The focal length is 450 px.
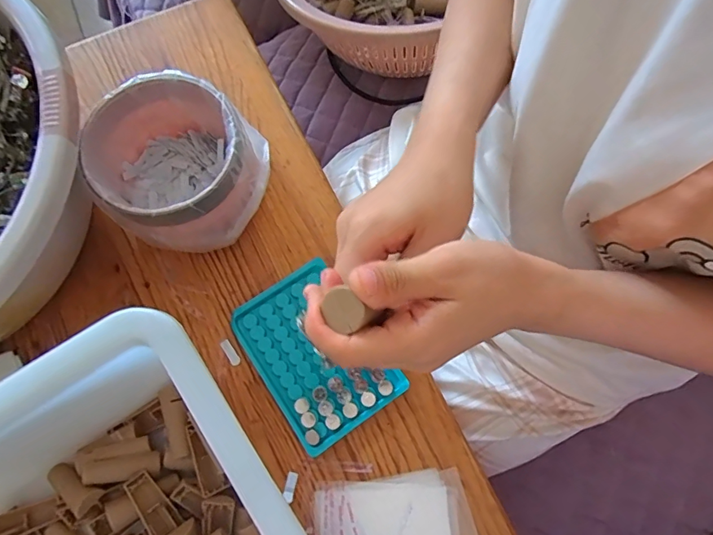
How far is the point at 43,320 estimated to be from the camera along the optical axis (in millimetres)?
369

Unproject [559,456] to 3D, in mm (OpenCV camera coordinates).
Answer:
(194, 181, 440)

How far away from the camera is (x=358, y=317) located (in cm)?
20.0

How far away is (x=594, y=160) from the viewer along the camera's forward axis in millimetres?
248

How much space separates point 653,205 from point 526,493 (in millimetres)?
316

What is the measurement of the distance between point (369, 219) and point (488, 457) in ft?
0.929

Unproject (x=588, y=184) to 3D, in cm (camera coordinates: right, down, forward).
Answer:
(13.1, -4.7, 25.9)

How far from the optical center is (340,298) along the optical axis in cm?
20.4

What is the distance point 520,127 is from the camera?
0.275 meters

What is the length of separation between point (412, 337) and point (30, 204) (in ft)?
0.783

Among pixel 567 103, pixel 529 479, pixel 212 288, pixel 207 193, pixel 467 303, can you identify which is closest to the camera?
pixel 467 303

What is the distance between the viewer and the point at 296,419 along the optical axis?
0.351 metres

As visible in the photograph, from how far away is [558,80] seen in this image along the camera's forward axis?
252 mm

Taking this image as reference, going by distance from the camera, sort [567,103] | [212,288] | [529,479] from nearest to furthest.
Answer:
[567,103] < [212,288] < [529,479]

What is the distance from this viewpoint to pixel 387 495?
34.4cm

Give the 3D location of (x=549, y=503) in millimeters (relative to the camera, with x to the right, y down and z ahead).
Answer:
(182, 223, 434)

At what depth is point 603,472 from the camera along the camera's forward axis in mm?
444

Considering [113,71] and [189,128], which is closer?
[189,128]

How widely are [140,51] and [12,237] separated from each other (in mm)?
269

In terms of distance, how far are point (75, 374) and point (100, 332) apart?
27 mm

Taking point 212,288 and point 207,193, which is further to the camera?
point 212,288

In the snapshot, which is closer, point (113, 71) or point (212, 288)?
point (212, 288)

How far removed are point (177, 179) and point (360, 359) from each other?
28.5 centimetres
